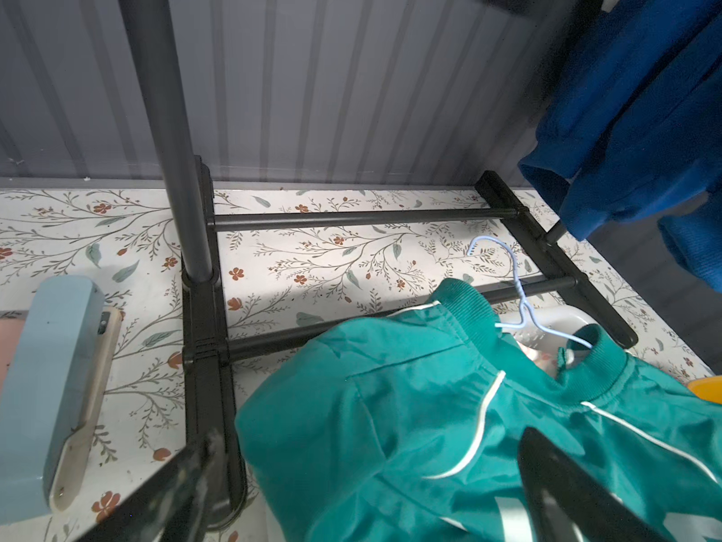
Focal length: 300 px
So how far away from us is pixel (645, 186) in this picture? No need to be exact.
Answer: 12 inches
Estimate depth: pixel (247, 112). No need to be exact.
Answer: 16 inches
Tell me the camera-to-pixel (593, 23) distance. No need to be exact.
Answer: 19 inches
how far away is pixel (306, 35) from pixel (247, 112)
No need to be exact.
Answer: 5 inches
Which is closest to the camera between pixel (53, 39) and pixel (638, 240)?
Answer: pixel (53, 39)
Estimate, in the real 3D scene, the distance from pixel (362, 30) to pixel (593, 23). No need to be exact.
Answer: 16 inches
